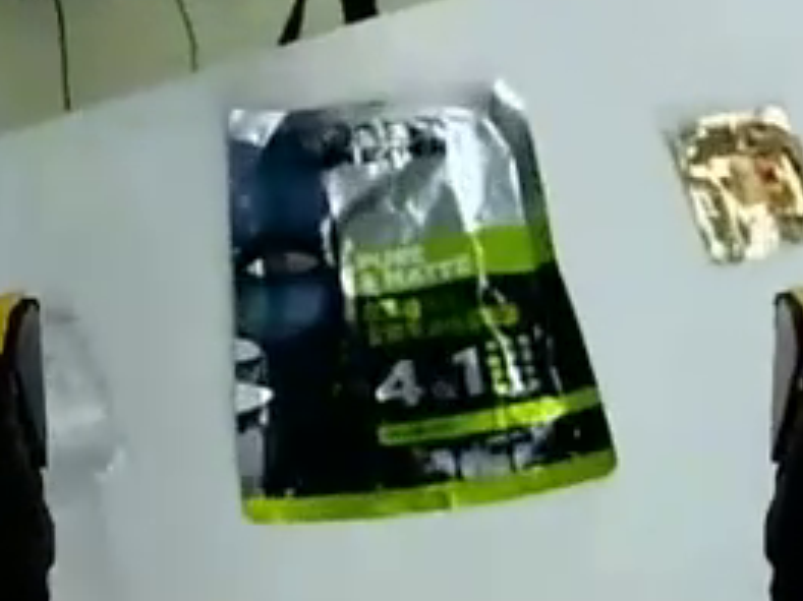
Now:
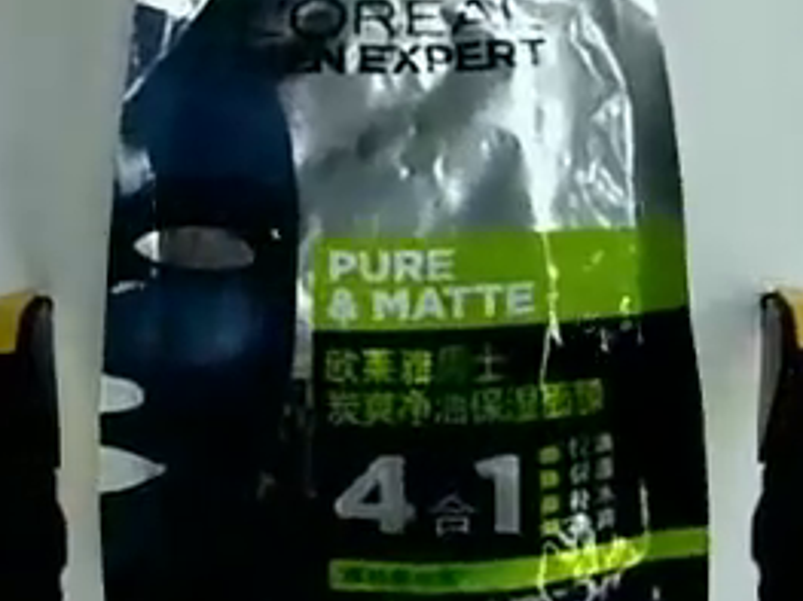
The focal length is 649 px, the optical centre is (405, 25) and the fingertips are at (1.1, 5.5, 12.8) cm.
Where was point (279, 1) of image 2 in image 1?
[312, 131]
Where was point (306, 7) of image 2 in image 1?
[328, 132]
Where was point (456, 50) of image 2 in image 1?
[413, 146]
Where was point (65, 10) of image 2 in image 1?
[170, 147]
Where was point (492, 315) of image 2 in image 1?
[448, 277]
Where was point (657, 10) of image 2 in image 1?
[523, 107]
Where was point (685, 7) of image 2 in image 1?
[549, 106]
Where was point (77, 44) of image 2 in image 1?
[192, 165]
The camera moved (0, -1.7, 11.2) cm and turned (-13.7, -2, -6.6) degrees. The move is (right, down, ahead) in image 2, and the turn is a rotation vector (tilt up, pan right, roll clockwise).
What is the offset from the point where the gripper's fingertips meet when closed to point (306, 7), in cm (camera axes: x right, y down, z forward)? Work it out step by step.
Same point in image 1: (328, 132)
Lens distortion: small
Without the rotation = (328, 132) rotated by (13.7, 2, 6.6) degrees = (349, -32)
Parallax in x = 349 - 306 = 43 px
Pixels from centre = 349 - 405 = -56 px
Depth = (focal length × move right - pixels from centre × move ahead) / parallax = (649 × 0 - (-56) × 11.2) / 43 = (0 - (-627.2)) / 43 = 627.2 / 43 = 14.6 cm
Right of the camera = (x - centre x) × depth / focal length = (306 - 405) × 14.6 / 649 = -2.2 cm
Down from the camera = (y - centre y) × depth / focal length = (7 - 25) × 14.6 / 649 = -0.4 cm
From the fingertips = (right, down, depth) - fingertips = (-2.2, -0.4, 14.6) - (1.1, 5.5, 12.8) = (-3.3, -5.9, 1.8) cm
Between the fingers? no
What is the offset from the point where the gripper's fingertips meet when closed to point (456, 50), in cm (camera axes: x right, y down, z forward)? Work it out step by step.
Same point in image 1: (413, 146)
Lens distortion: too large to triangulate
Depth ≈ 13.3 cm
Right of the camera = (x - centre x) × depth / focal length = (456 - 405) × 13.3 / 649 = 1.0 cm
Down from the camera = (y - centre y) × depth / focal length = (50 - 25) × 13.3 / 649 = 0.5 cm
From the fingertips = (right, down, depth) - fingertips = (1.0, 0.5, 13.3) - (1.1, 5.5, 12.8) = (-0.1, -5.0, 0.5) cm
Between the fingers? no
